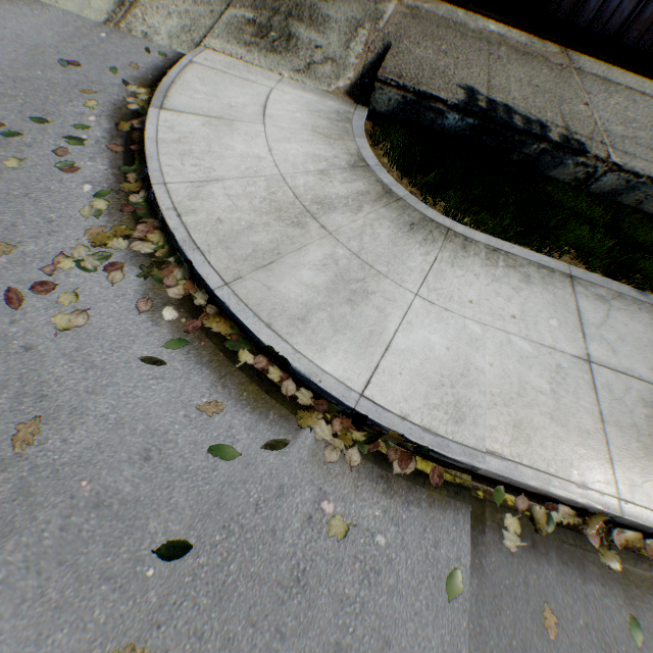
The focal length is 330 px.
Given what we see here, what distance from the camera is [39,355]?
256 cm

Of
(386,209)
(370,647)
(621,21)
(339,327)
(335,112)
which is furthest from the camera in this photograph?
(621,21)

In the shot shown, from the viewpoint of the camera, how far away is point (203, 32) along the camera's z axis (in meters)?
5.79

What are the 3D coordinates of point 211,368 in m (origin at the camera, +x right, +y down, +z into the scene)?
(-0.98, 0.36, 2.79)

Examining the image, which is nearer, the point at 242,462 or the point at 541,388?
the point at 242,462

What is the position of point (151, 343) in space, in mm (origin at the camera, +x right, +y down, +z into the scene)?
(-1500, 144, 2799)

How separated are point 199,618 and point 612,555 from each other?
3.14m

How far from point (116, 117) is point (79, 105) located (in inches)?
19.7

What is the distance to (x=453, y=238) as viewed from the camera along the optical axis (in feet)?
13.5

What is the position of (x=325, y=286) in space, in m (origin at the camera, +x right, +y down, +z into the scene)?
(-0.01, -0.40, 3.27)

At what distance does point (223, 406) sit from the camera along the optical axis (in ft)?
8.64

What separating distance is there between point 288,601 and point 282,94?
6252 mm

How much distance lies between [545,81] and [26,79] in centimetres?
896

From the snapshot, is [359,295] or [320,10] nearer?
[359,295]

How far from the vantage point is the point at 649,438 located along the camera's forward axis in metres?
3.09

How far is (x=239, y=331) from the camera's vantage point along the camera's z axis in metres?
2.95

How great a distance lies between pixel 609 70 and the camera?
26.9 ft

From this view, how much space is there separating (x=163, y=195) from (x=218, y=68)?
126 inches

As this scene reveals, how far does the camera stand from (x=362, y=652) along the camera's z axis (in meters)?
2.03

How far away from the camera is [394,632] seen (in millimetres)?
2113

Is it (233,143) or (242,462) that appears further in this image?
(233,143)

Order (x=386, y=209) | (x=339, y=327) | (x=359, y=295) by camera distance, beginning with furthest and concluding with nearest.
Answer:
1. (x=386, y=209)
2. (x=359, y=295)
3. (x=339, y=327)

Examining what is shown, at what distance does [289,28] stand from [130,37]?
274 cm
